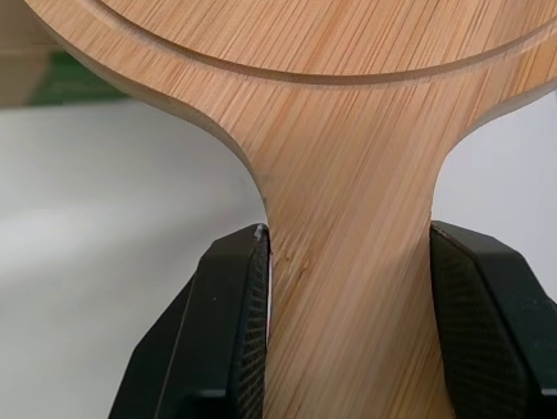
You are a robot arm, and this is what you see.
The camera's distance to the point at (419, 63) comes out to 0.106 meters.
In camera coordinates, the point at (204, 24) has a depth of 0.112 meters.
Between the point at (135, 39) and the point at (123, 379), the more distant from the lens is the point at (135, 39).
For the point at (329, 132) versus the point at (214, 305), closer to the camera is the point at (214, 305).
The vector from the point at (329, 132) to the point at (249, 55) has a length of 0.025 meters.
